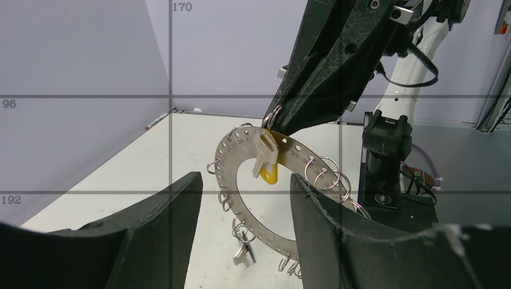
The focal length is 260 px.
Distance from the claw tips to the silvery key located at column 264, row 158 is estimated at four centimetres.
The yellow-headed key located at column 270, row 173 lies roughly five centimetres from the fingertips.
